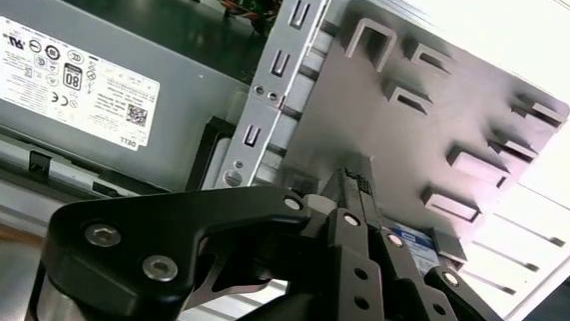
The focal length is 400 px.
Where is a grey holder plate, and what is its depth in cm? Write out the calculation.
Position in the image: (451, 129)
Edges: (317, 82), (521, 173)
Size in pixels = sqrt((521 - 317)^2 + (173 - 82)^2) = 223 px
Physical size: about 21.2 cm
Distance = focal length * physical size / size in pixels = 400 * 21.2 / 223 = 38.0 cm
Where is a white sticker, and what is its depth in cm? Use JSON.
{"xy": [50, 77], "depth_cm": 19.7}
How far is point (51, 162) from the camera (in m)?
0.212
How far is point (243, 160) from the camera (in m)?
0.202
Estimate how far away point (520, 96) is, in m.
0.341
